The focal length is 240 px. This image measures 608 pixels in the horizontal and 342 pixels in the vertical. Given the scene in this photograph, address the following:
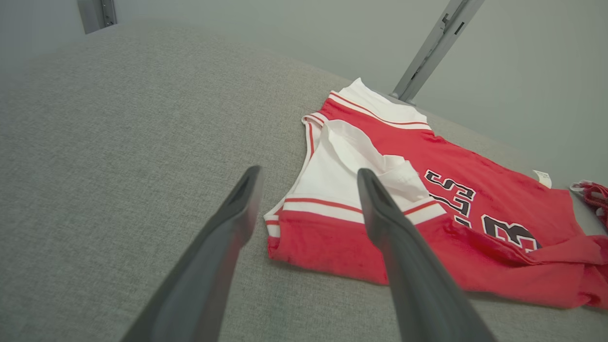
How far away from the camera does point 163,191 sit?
0.585 ft

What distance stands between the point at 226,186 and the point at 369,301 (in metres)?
0.14

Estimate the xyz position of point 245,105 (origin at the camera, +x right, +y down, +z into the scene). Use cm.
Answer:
(-6.6, -7.5, 26.7)

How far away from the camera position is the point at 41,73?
22.3 cm

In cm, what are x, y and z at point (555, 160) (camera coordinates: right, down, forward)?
(95.2, -3.7, 85.2)

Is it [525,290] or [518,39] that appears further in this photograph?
[518,39]

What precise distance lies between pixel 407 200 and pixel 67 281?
0.853 ft

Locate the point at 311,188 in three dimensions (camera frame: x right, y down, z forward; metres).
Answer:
(0.006, 0.015, 0.206)

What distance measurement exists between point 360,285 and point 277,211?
0.09m

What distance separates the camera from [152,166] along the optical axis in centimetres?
18.7

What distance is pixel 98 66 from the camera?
247 mm

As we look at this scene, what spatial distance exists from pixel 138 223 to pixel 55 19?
29.56 inches

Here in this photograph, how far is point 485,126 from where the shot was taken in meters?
0.82

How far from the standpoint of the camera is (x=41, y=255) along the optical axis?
0.13 metres

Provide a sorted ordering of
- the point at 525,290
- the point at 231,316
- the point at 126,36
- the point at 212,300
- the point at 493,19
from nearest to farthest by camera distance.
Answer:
the point at 212,300 → the point at 231,316 → the point at 525,290 → the point at 126,36 → the point at 493,19

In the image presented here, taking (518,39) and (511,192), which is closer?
(511,192)

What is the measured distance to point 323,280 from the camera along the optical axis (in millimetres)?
176

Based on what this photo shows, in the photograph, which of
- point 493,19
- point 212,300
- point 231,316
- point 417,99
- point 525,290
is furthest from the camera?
point 417,99

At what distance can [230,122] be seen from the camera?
242mm

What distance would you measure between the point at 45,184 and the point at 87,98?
10.0 cm

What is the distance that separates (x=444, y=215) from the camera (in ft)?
0.72

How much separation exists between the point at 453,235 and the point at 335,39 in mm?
667

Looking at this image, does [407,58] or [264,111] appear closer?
[264,111]
